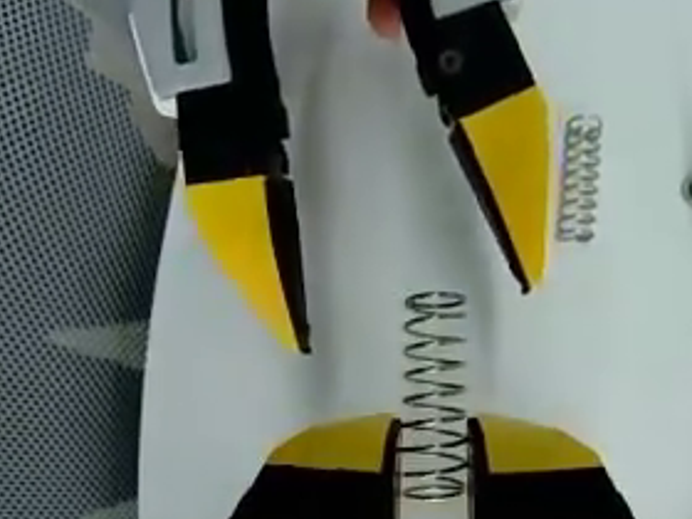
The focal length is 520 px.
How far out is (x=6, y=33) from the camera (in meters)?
0.173

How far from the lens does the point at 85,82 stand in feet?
0.701

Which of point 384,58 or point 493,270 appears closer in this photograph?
point 493,270

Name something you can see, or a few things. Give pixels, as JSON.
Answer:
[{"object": "spring", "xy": [433, 349]}]

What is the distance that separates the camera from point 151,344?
8.61 inches

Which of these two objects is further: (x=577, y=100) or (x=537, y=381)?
(x=577, y=100)

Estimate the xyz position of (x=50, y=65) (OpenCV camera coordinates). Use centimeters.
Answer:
(-13.5, -8.0, 19.6)

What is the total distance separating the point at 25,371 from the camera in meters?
0.199

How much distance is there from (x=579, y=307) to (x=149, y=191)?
21.0 cm

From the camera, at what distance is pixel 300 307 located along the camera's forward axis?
0.429ft

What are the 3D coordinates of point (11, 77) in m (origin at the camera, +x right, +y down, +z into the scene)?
(-0.147, -0.070, 0.182)

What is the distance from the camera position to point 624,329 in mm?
181

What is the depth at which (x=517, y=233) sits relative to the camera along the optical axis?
4.66 inches

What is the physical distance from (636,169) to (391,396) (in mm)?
137

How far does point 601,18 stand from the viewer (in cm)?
21.1

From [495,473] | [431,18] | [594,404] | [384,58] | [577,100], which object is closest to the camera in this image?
[495,473]

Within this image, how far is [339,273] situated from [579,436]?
0.370 feet

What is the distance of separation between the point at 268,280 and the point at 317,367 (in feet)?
0.278
